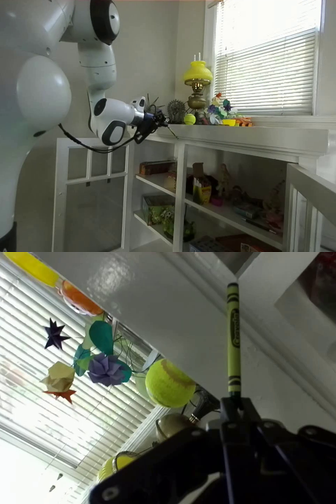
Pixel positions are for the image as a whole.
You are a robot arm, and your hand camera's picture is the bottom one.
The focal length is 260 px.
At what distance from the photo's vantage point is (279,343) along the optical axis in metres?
0.24

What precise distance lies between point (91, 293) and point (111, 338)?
0.25 meters

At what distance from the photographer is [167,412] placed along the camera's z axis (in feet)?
2.39

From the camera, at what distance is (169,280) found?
208 millimetres

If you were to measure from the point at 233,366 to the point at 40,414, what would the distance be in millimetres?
691

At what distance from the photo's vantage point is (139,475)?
0.307 ft

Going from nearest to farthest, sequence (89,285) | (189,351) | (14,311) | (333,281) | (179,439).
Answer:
1. (179,439)
2. (89,285)
3. (189,351)
4. (333,281)
5. (14,311)

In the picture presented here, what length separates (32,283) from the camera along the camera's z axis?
2.047ft

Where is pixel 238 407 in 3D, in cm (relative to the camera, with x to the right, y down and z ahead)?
(4.2, 1.8, 14.9)

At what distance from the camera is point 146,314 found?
0.21 m

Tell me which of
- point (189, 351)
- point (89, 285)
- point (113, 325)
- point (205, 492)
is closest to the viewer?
point (205, 492)

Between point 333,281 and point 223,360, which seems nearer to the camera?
point 223,360

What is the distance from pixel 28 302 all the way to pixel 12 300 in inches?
1.30

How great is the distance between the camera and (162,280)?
0.21m

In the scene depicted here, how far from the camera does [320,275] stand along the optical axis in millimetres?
572

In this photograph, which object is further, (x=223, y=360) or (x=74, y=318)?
(x=74, y=318)

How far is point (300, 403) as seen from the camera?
24.9 centimetres

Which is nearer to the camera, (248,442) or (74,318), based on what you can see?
(248,442)

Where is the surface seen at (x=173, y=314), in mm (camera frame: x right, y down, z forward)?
(5, -53, 215)

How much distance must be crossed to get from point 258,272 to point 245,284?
1.7 cm

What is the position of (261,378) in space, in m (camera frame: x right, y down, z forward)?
(0.089, 0.001, 0.237)

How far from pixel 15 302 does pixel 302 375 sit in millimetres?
647

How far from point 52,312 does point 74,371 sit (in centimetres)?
33.4
